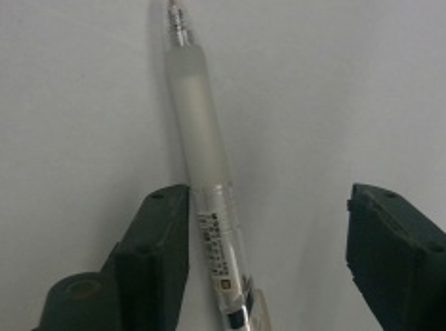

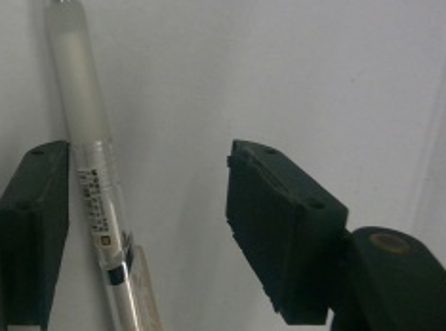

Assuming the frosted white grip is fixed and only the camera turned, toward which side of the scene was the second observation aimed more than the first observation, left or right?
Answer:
right
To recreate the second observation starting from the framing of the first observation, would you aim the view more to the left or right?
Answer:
right
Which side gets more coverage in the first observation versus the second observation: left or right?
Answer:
left
